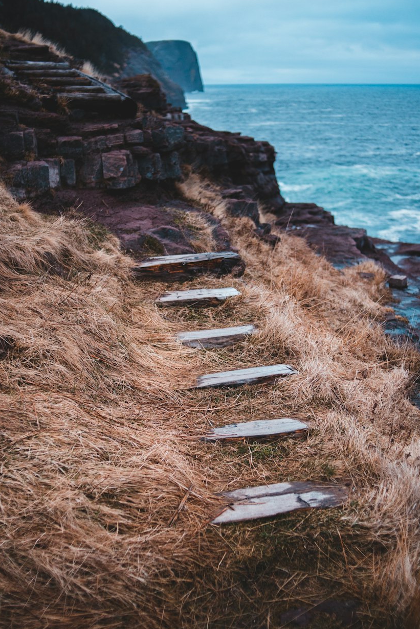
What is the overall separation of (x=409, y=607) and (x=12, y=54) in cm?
1096

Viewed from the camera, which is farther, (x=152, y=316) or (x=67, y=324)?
(x=152, y=316)

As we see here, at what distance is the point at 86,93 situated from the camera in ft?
26.5

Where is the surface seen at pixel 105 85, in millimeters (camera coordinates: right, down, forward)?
(-2022, -4400, 8845)

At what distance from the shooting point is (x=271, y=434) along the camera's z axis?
2.97m

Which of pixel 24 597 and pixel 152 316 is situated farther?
pixel 152 316

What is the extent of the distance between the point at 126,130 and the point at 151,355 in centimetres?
543

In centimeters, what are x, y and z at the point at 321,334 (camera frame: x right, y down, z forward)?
(115, 22, 470)

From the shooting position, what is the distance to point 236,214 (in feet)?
29.3

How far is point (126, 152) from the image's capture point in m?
7.29

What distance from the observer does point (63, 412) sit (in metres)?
2.84

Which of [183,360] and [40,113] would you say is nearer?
[183,360]

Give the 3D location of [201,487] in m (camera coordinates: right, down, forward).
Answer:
(-0.05, 0.98, 2.52)

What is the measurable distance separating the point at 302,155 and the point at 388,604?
133 feet

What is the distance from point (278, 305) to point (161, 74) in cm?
7255

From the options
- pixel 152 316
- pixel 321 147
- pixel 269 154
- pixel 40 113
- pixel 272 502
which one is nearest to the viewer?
pixel 272 502

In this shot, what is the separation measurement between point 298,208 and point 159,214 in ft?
29.9

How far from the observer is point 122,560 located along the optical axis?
79.2 inches

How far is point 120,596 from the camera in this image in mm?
1893

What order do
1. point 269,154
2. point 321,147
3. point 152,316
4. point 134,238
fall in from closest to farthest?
point 152,316
point 134,238
point 269,154
point 321,147

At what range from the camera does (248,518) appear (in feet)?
7.65

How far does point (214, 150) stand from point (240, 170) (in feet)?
4.77

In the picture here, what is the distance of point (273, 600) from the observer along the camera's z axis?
1.99 meters
